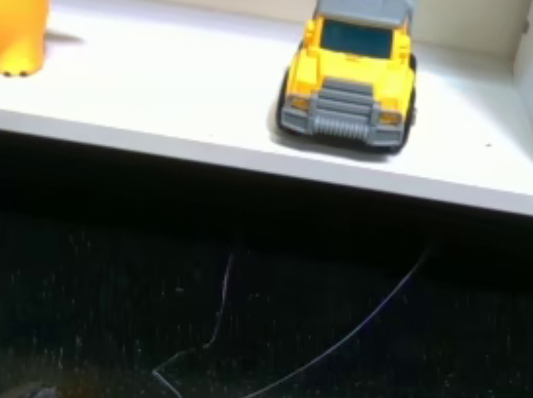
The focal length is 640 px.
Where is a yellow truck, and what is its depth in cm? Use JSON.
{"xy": [350, 80], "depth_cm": 27.0}
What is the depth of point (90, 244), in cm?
36.9
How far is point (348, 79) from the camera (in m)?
0.27
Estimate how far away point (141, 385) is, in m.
0.29
